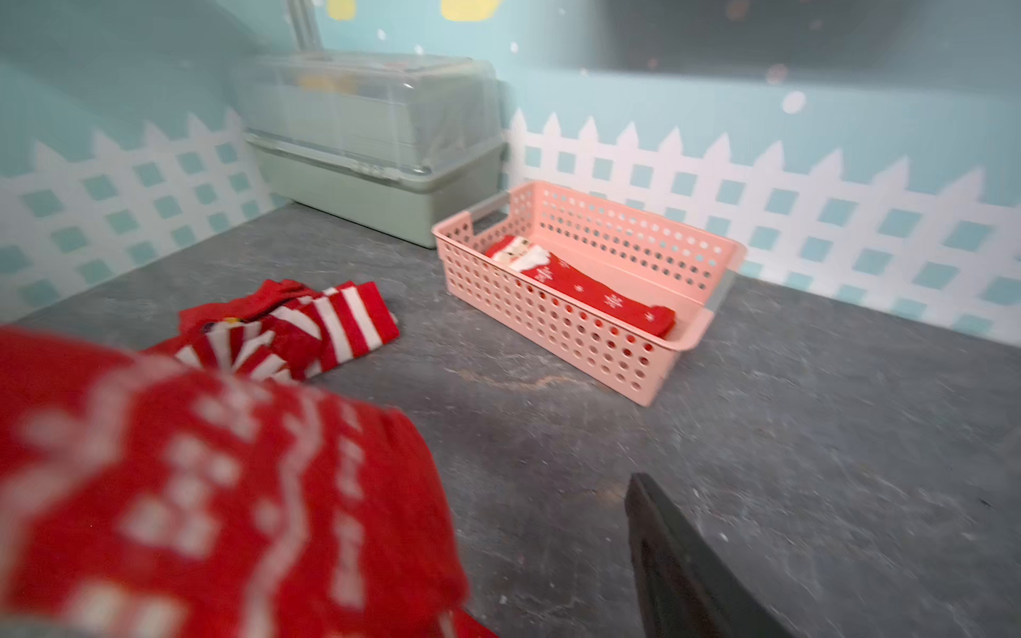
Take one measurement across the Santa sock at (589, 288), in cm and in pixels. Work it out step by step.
Physical size ≈ 24.7 cm
Endpoints: (497, 243), (671, 328)
Size in the image = sqrt((671 - 497)^2 + (328 - 243)^2) = 194 px
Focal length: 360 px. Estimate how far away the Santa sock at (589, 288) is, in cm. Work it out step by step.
Distance from the camera = focal length * physical size / size in the image = 360 * 24.7 / 194 = 45.8 cm
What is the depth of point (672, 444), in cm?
31.0
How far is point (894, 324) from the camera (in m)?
0.436
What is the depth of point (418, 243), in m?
0.552
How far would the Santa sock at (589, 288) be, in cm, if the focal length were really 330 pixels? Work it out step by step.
Distance from the camera = focal length * physical size / size in the image = 330 * 24.7 / 194 = 42.0 cm
